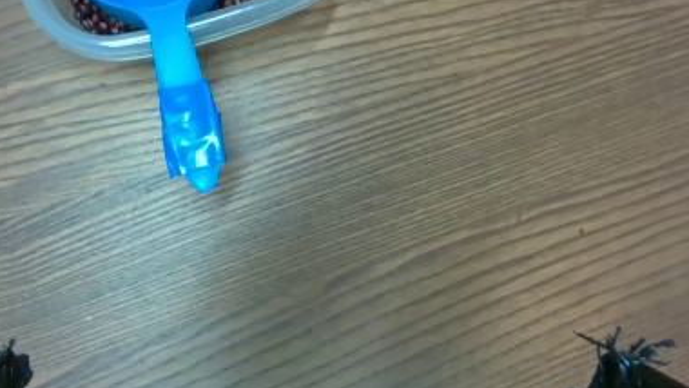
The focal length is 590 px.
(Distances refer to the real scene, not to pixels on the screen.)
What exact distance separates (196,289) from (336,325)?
0.087 m

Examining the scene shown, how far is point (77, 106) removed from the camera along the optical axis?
33.0 cm

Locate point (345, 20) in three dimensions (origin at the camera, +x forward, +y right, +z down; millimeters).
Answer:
(359, 0, -107)

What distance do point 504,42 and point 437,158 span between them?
0.286 feet

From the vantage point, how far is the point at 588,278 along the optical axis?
391 mm

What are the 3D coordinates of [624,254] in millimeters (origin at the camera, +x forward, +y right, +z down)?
(395, 181, 39)

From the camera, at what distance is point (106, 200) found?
33.4 centimetres

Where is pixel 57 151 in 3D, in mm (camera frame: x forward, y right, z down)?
(328, -166, -25)

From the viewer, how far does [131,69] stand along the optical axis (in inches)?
13.22

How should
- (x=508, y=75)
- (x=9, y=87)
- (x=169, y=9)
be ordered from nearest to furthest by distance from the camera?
(x=169, y=9) < (x=9, y=87) < (x=508, y=75)

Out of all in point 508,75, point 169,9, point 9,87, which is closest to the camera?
point 169,9

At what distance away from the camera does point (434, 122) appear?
1.216ft

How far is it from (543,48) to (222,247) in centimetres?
24.0

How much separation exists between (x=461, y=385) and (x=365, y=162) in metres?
0.151

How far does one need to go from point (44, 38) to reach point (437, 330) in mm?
293

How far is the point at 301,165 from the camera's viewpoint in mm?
355

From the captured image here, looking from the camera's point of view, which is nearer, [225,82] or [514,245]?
[225,82]

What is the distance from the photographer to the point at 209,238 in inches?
13.58

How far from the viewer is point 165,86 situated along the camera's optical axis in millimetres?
264

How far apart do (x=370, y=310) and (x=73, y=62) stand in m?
0.230

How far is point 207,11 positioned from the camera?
0.298 m

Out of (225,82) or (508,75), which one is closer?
(225,82)

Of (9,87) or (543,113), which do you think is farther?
(543,113)
